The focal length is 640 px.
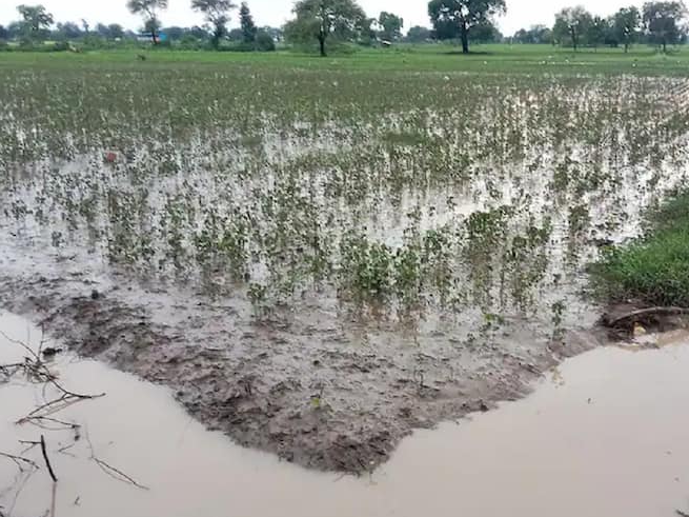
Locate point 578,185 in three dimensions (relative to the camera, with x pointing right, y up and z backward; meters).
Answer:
(3.06, 0.95, -8.43)

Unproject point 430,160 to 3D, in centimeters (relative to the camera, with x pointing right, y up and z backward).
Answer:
(132, 149, -978)

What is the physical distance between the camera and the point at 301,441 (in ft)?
12.5

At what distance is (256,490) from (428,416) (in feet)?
3.86

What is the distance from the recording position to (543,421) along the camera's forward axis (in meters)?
4.04

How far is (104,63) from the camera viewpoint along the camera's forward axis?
3223 cm

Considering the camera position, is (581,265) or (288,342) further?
(581,265)

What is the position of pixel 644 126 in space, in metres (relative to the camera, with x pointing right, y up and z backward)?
(5.75, 2.52, -12.37)

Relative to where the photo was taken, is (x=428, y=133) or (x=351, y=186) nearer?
(x=351, y=186)

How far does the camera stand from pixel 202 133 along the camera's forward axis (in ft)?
40.6

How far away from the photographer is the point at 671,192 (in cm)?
810

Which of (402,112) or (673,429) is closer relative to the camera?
(673,429)

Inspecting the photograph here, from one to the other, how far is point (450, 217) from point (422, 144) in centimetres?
371

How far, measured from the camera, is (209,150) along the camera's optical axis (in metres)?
11.0

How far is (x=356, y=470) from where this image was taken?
142 inches

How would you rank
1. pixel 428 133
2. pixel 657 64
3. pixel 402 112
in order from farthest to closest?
pixel 657 64 → pixel 402 112 → pixel 428 133

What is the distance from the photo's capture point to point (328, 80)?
2258 cm

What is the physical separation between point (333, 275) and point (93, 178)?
17.0ft

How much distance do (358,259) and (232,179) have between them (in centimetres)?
390

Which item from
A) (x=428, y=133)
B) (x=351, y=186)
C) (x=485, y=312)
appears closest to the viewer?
(x=485, y=312)

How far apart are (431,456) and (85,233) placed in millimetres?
5151

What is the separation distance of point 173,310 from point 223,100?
12.4 m

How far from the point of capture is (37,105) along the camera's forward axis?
15.9m
